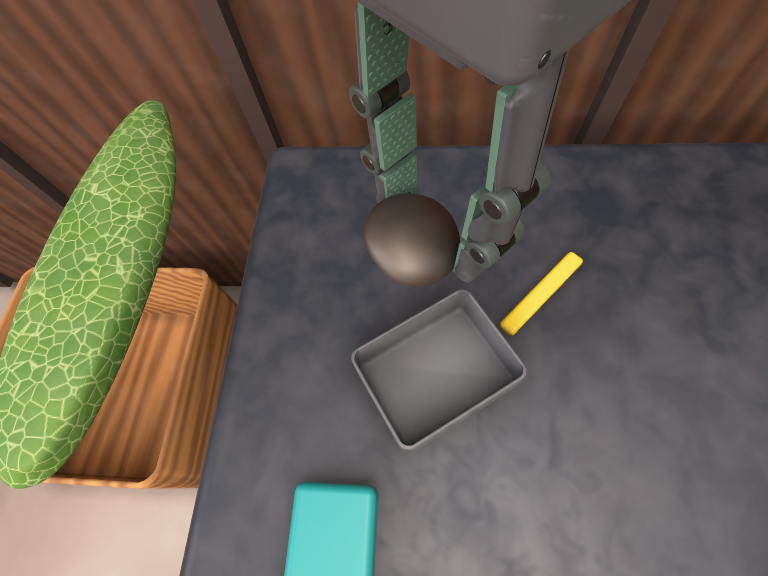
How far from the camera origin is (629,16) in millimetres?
526

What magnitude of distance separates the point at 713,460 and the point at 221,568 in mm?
436

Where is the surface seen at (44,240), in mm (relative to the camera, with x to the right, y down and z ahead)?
(-898, -126, 1129)

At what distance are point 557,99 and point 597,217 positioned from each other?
25.7 cm

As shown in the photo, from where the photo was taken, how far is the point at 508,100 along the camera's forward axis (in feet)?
0.423

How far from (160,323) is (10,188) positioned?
0.502m

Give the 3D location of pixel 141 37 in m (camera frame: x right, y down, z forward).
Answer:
(-0.333, -0.344, 0.586)

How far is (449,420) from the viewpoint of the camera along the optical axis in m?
0.399

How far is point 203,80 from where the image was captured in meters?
0.644

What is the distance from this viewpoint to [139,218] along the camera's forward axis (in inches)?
17.66

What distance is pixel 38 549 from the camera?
1.058 metres

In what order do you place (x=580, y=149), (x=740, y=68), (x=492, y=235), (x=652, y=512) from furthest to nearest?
(x=740, y=68) > (x=580, y=149) > (x=652, y=512) > (x=492, y=235)

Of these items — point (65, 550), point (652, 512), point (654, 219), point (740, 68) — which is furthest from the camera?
point (65, 550)

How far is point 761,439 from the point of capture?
0.378 m

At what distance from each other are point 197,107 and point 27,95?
27.3cm

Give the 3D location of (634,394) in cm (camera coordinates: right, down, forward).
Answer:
(23.5, 10.0, 40.1)

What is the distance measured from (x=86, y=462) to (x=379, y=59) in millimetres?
1351

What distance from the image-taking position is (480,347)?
42.7 centimetres

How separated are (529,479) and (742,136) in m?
0.683

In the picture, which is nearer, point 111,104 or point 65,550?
point 111,104

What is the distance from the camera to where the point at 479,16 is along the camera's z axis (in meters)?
0.093

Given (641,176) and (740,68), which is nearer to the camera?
(641,176)

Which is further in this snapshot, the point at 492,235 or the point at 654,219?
the point at 654,219
